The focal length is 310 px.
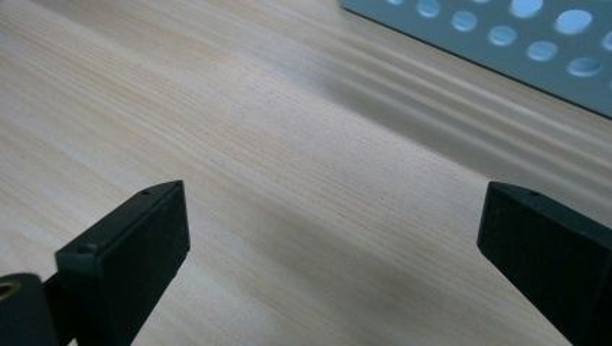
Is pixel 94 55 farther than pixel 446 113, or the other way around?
pixel 94 55

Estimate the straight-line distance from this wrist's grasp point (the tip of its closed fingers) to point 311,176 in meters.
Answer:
0.025

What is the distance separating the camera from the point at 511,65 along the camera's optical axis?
0.129 metres

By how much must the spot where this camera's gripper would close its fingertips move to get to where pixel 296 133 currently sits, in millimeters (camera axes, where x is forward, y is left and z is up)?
(29, 13, 24)

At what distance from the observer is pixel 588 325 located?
0.062 metres

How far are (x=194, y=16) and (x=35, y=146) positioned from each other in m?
0.101

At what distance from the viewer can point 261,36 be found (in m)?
0.156

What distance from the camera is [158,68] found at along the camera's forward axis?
6.18 inches

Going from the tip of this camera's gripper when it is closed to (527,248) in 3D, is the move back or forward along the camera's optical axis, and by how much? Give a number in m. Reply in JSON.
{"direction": "back", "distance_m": 0.037}

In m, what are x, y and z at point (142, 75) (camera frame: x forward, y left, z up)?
(0.157, 0.082, 0.049)

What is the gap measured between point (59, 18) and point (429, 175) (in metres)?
0.210

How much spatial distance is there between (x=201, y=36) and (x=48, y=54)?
84mm

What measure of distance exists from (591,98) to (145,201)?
0.538ft

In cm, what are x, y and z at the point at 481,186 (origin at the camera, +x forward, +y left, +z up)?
(12.8, -7.2, -0.6)

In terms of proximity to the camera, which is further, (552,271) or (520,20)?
(520,20)

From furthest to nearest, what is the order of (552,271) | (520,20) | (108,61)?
1. (108,61)
2. (520,20)
3. (552,271)

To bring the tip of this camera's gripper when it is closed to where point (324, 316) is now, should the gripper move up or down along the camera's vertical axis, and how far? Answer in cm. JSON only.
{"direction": "down", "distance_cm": 4.9}

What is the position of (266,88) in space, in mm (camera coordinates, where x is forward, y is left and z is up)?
(148, 19, 40)

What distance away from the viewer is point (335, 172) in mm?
135

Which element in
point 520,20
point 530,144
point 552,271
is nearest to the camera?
point 552,271

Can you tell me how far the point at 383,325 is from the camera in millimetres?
118

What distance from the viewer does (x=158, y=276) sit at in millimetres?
74

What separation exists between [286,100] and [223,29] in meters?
0.053

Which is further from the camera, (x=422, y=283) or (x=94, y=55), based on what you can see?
(x=94, y=55)

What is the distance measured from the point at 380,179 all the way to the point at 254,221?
56 mm

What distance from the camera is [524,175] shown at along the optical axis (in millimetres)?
128

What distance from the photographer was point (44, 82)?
0.161 meters
